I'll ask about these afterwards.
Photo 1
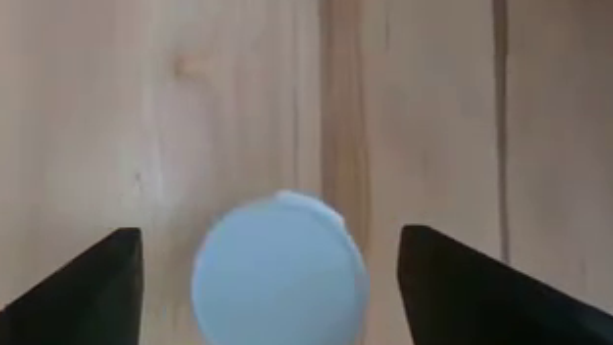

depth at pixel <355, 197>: 15.5 cm.
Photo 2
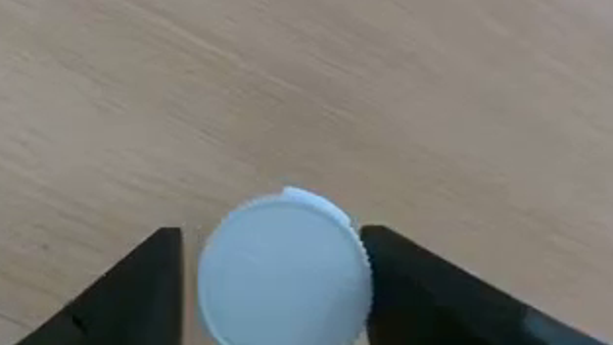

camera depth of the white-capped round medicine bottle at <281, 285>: 9.6 cm.
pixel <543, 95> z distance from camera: 16.7 cm.
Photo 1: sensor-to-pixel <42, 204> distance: 14.4 cm.
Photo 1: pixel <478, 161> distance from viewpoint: 15.9 cm.
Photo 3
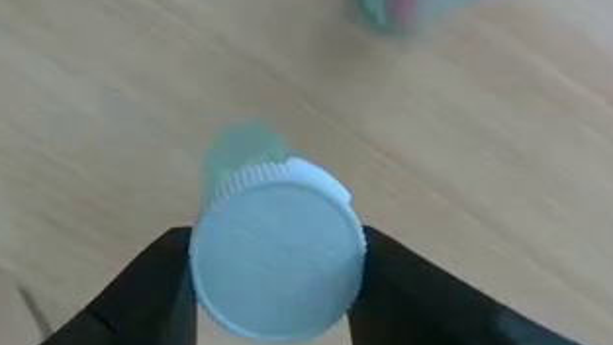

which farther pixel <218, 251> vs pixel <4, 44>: Pixel <4, 44>.
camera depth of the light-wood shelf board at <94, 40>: 16.7 cm.
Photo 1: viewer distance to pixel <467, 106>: 16.0 cm.
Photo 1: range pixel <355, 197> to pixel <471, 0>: 5.7 cm.
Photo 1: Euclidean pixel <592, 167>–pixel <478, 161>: 2.8 cm.
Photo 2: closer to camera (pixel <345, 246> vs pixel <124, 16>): Pixel <345, 246>.
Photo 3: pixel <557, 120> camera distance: 18.4 cm.
